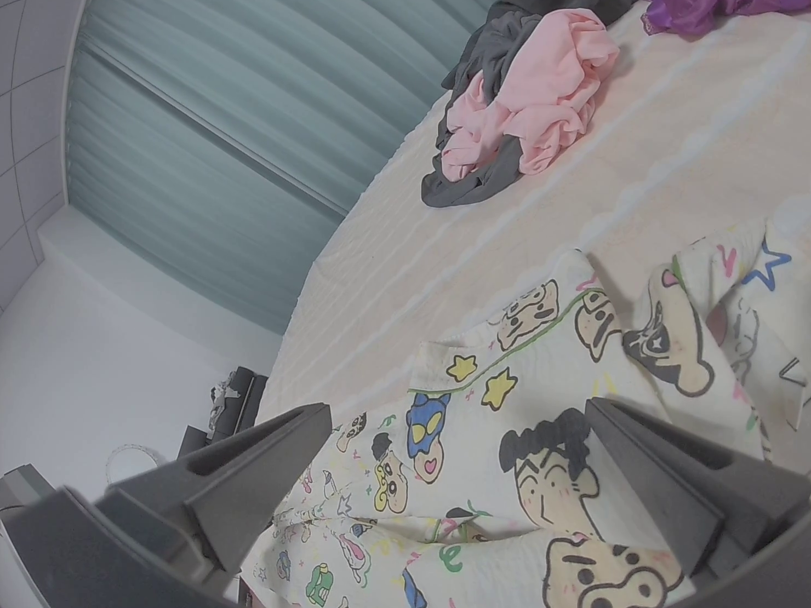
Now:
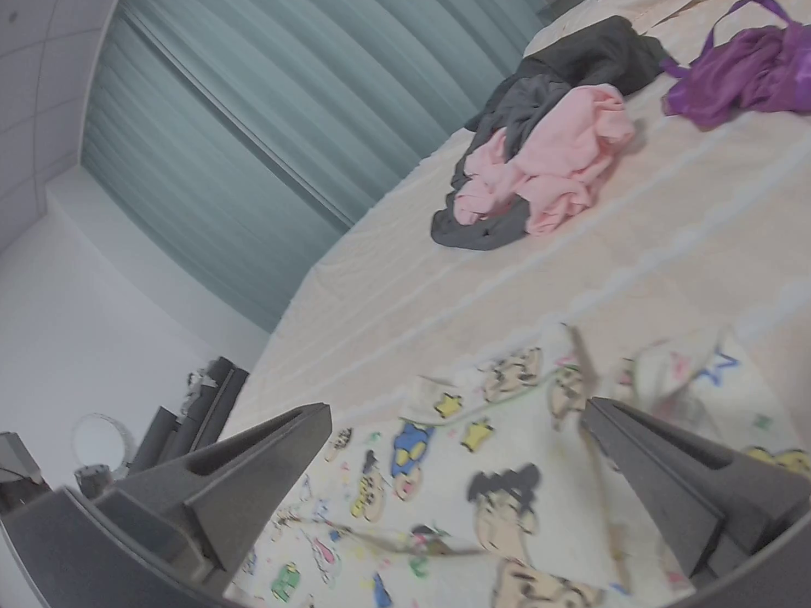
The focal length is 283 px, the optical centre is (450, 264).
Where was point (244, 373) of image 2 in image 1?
[264, 379]
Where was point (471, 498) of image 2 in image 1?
[507, 465]
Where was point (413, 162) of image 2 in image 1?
[399, 140]
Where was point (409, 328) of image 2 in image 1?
[412, 296]
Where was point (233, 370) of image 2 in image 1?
[254, 377]
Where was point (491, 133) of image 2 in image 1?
[468, 81]
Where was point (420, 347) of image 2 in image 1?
[425, 312]
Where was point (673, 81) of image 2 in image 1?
[651, 1]
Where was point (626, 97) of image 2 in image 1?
[604, 25]
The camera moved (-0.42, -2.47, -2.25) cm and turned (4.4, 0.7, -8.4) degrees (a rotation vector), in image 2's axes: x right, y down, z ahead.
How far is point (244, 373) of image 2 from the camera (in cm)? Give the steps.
In image 1: (264, 379)
Lens distortion: too large to triangulate
Depth ≈ 198.5 cm
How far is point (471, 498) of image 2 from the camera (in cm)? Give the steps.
In image 1: (507, 465)
Lens distortion: too large to triangulate
Depth ≈ 12.8 cm
